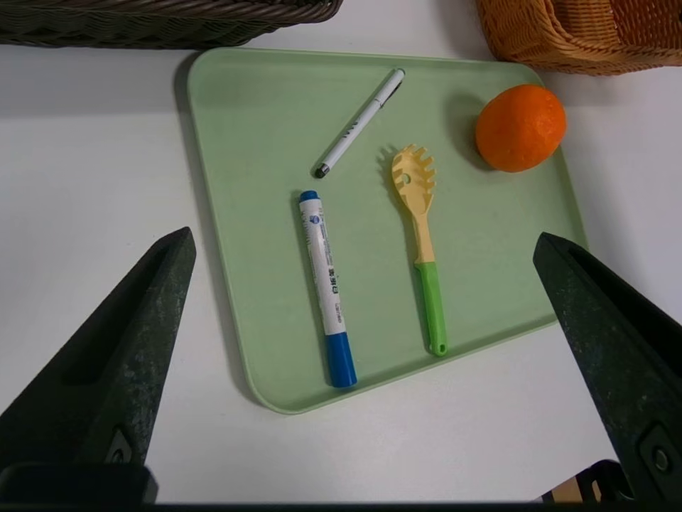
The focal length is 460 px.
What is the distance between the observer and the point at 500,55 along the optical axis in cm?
48.5

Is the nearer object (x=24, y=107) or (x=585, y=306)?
(x=585, y=306)

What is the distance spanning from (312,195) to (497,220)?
7.88 inches

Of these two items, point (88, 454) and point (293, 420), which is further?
point (293, 420)

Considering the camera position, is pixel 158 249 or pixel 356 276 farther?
pixel 356 276

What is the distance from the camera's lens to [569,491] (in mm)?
431

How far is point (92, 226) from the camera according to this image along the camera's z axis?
28.4cm

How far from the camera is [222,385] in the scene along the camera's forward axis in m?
0.302

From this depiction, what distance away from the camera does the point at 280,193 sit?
34.5 cm

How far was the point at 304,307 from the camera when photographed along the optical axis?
1.102ft

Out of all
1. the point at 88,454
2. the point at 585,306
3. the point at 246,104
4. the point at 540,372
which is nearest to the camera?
the point at 88,454

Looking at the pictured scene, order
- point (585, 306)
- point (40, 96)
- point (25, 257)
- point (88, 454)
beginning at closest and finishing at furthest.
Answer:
point (88, 454) < point (585, 306) < point (25, 257) < point (40, 96)

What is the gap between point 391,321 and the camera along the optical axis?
0.369m

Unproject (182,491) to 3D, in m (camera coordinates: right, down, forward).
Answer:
(-0.098, 0.146, 0.278)

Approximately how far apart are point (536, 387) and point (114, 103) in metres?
0.424

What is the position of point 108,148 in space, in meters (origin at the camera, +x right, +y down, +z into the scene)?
(-0.154, -0.071, 0.297)

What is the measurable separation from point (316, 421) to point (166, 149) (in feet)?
0.716

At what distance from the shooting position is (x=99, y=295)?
0.912 feet

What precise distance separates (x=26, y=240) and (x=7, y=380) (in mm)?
81

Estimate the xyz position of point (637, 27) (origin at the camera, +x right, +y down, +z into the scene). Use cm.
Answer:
(36.9, -28.4, 57.7)

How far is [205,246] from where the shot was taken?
0.314 meters

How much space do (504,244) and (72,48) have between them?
38.8 cm

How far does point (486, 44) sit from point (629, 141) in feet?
0.796
